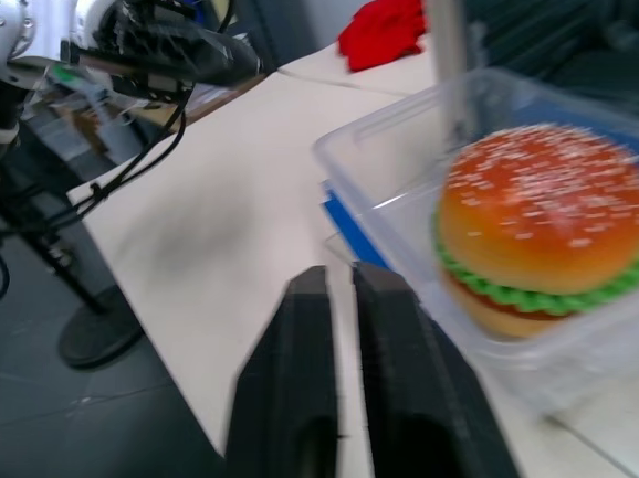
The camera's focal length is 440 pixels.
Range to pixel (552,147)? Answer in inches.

7.9

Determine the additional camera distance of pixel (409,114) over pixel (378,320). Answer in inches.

9.9

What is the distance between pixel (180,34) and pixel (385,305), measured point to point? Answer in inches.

9.8

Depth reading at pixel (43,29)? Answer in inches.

10.8

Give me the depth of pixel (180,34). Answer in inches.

10.3

